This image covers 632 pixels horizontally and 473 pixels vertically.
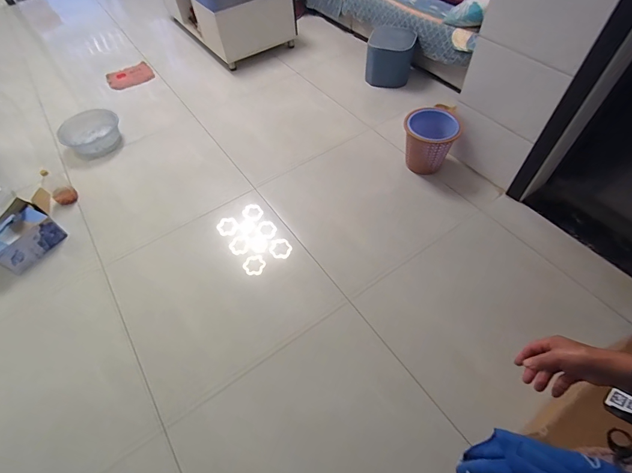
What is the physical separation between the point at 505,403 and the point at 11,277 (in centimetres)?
216.5

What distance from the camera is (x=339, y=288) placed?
144.6 cm

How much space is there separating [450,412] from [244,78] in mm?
2348

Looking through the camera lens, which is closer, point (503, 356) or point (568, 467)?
point (568, 467)

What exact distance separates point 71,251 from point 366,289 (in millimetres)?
1444

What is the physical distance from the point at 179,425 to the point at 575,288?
1631 millimetres

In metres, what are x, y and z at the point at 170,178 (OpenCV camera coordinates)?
(-0.799, -0.319, 1.893)

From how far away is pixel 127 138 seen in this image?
2.198 meters

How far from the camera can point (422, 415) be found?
121.4 centimetres

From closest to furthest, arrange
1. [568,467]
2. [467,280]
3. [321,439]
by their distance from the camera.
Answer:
1. [568,467]
2. [321,439]
3. [467,280]

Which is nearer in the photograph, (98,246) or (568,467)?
(568,467)

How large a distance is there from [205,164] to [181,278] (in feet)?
3.008

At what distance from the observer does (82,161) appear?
205.7cm

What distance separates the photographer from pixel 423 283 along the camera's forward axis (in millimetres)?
1481

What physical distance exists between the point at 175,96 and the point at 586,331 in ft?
8.616

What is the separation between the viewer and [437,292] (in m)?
1.451

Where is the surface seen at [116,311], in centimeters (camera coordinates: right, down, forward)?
(-83.7, 31.4, 144.2)

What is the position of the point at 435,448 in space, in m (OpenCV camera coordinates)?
(0.403, 0.715, 1.161)

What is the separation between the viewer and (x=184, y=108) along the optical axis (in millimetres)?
2354

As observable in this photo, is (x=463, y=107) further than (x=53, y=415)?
Yes

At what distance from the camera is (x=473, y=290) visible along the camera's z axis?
4.735ft

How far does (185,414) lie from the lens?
1.217 metres

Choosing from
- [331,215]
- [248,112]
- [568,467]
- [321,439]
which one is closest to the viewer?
[568,467]
